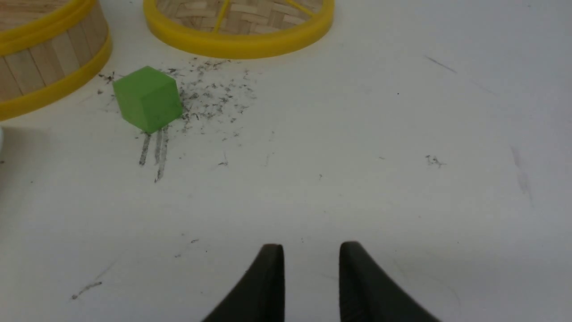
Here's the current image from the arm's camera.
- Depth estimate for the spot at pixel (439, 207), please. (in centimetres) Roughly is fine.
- About 27 centimetres from the camera.
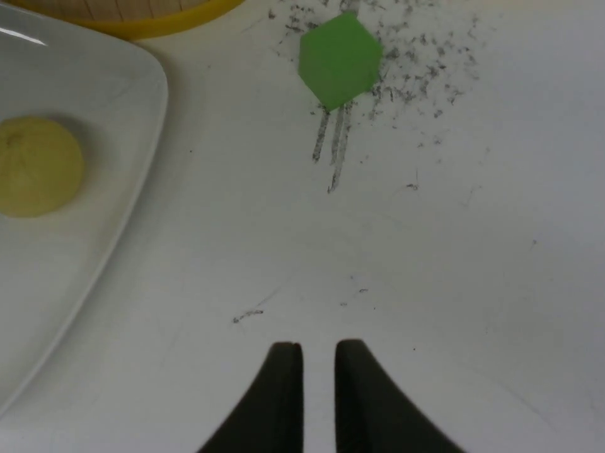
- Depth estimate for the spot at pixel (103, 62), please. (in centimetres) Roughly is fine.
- About 34 centimetres from the camera.
